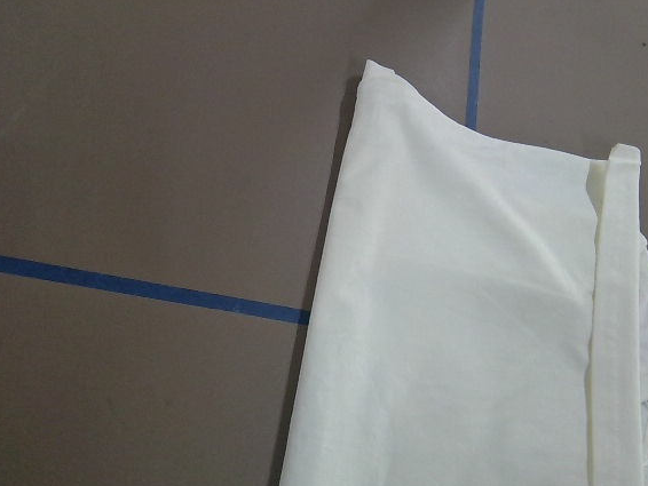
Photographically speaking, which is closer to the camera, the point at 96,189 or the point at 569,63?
the point at 96,189

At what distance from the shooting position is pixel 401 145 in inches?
16.44

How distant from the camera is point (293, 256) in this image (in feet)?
1.226

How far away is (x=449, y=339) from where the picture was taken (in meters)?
0.391

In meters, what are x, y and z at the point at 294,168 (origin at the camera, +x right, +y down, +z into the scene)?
(-0.021, -0.054, 0.388)

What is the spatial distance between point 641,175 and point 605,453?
0.250 meters

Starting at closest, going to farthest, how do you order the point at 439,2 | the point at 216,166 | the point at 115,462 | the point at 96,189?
the point at 115,462, the point at 96,189, the point at 216,166, the point at 439,2

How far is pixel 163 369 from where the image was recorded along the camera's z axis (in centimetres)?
33.3

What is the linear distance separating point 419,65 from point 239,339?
266mm

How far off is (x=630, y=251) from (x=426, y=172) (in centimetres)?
20.0

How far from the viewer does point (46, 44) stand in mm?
354

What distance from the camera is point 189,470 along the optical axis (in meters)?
0.325

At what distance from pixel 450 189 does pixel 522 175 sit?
0.071m

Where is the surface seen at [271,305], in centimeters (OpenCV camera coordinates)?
(-3.5, 4.3, 36.1)

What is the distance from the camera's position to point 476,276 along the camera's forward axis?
411 mm

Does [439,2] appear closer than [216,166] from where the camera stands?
No

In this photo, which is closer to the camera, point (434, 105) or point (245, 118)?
point (245, 118)

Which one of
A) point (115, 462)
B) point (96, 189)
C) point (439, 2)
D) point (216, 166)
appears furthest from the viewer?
point (439, 2)

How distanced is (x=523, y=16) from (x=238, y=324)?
1.246 ft

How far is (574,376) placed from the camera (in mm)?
413

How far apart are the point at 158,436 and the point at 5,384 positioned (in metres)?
0.093

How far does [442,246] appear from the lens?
409mm

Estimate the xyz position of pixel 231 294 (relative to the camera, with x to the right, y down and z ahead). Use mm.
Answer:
(-62, 34, 355)
